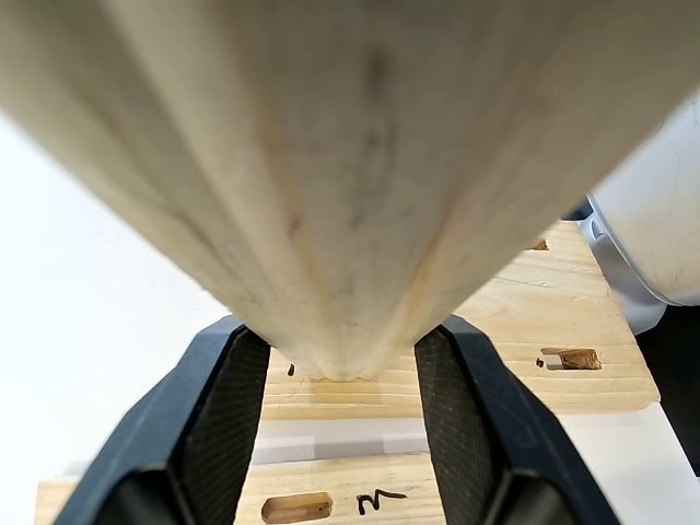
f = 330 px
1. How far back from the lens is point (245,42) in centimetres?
3.5cm
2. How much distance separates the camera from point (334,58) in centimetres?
3.6cm
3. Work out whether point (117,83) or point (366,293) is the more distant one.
Point (366,293)
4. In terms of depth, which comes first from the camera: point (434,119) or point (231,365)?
Point (434,119)
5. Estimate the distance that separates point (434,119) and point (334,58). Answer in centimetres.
1.3cm
